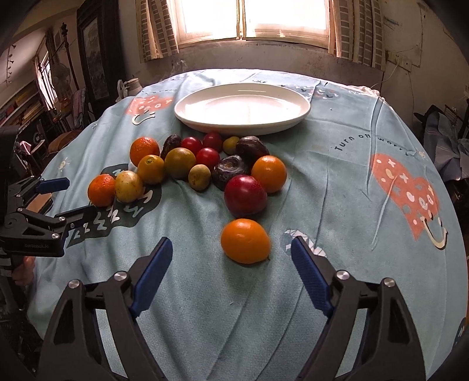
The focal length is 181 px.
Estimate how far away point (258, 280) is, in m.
0.129
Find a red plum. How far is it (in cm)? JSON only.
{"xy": [245, 197], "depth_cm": 15.6}
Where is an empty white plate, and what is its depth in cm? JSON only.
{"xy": [242, 108], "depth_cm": 33.9}
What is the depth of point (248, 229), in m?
0.134
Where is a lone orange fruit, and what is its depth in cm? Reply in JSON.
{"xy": [245, 240], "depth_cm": 13.1}
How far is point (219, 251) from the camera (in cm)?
14.8
